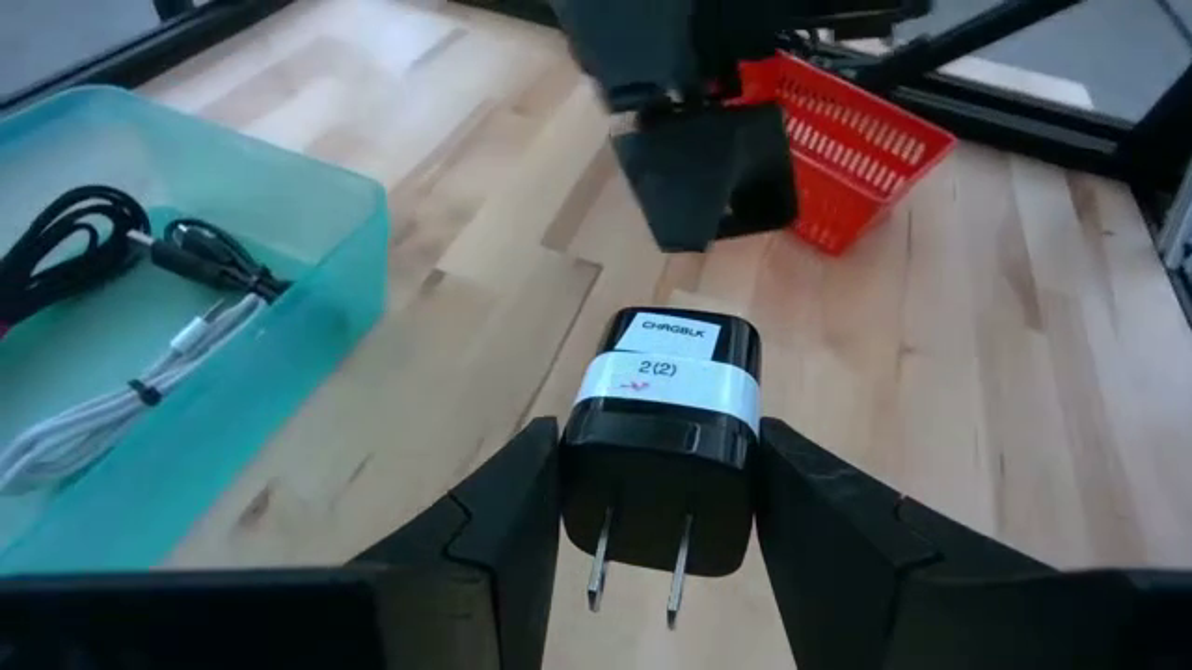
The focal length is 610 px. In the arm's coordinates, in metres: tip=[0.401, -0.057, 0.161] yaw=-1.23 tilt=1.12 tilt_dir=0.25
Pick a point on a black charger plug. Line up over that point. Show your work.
Black charger plug: pixel (662, 447)
Spot straight below the gripper: (656, 445)
Error right in the picture ≈ -0.004 m
Error up in the picture ≈ -0.011 m
Picture right, in the arm's axes = (cos(yaw), sin(yaw)) = (cos(-1.23), sin(-1.23)) = (0.334, -0.942)
Picture up, in the arm's axes = (-sin(yaw), cos(yaw)) = (0.942, 0.334)
Move = error right · picture right + error up · picture up = -0.004 · (0.334, -0.942) + (-0.011) · (0.942, 0.334) = (-0.012, 0.000) m
Goal = tip + move = (0.401, -0.057) + (-0.012, 0.000) = (0.389, -0.057) m
Distance to move = √((-0.012)² + 0.000²) = 0.012 m
Lined up to begin with (within 0.02 m)? 0.012 < 0.02, so yes
